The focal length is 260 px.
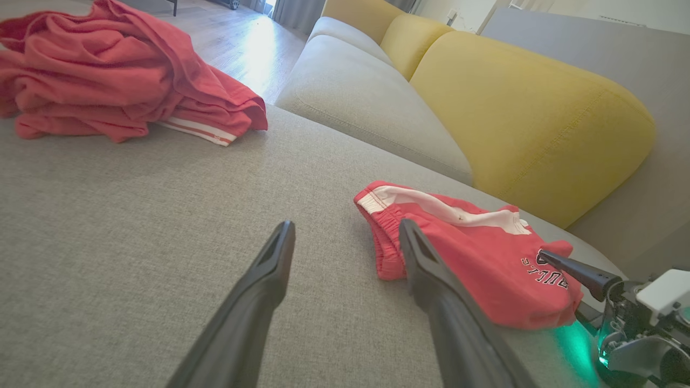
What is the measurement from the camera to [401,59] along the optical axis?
176.7 centimetres

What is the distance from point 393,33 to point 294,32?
4.649ft

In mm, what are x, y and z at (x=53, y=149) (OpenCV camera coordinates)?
(-221, -43, 188)

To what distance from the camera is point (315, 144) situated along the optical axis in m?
0.350

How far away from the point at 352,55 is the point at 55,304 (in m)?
1.233

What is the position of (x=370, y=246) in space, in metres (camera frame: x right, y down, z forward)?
(0.023, 0.038, 0.243)

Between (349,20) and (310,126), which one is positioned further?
(349,20)

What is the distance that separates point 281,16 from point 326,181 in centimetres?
366.2

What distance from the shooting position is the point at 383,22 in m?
2.419

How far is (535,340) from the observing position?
24.6 centimetres

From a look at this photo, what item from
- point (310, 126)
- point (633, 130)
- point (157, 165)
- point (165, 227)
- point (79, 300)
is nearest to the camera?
point (79, 300)

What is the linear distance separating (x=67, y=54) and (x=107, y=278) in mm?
150

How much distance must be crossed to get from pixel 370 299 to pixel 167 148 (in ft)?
0.722

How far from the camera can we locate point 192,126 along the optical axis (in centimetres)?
25.5

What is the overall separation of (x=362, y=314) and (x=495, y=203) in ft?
1.313

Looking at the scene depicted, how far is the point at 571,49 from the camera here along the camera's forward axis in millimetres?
974

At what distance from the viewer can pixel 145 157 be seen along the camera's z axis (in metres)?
0.215

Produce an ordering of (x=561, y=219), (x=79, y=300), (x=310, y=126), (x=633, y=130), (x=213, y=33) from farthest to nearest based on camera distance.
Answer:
(x=213, y=33) → (x=561, y=219) → (x=633, y=130) → (x=310, y=126) → (x=79, y=300)

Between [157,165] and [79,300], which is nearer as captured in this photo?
[79,300]

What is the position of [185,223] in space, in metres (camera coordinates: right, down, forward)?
(-0.114, 0.013, 0.187)

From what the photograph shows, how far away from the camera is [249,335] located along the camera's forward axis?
0.061m

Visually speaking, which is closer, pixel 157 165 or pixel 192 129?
pixel 157 165

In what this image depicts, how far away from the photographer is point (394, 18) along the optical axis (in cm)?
239.1
